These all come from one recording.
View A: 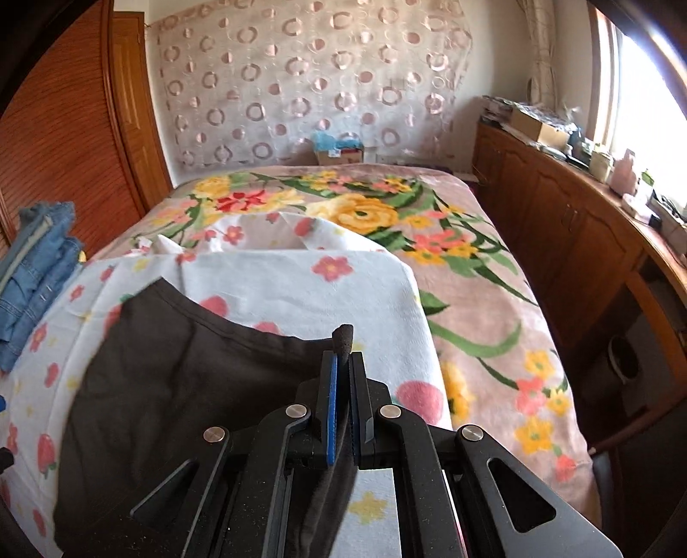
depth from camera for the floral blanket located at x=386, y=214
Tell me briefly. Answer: 0.9 metres or so.
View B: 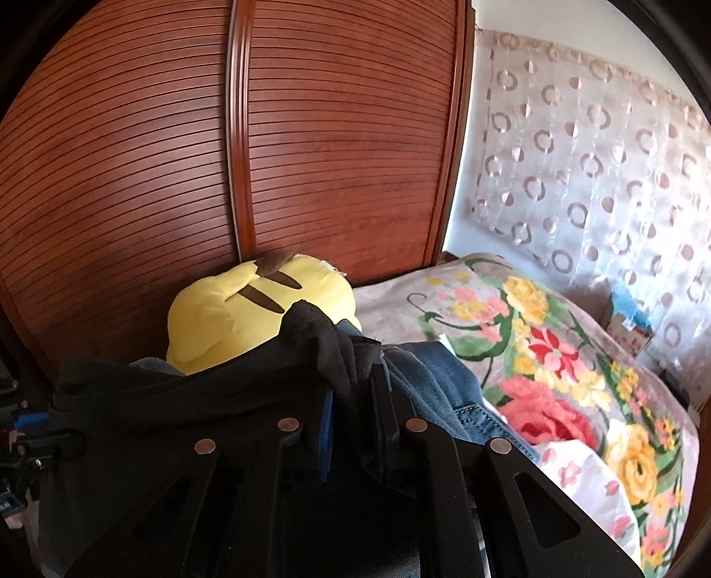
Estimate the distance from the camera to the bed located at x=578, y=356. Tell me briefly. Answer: Somewhere near 0.7 metres.
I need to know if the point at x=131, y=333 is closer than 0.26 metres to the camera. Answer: No.
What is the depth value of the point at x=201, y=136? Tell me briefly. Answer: I'd estimate 0.5 metres.
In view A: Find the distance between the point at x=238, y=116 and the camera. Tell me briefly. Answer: Estimated at 1.6 metres.
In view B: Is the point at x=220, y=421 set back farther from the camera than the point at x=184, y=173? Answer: No.
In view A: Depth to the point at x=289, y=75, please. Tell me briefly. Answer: I'd estimate 1.4 metres.
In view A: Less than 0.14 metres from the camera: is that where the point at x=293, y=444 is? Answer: Yes.
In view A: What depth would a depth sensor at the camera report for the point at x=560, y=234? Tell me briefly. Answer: I'd estimate 1.0 metres.
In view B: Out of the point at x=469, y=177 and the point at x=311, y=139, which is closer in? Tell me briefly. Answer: Going with the point at x=311, y=139.
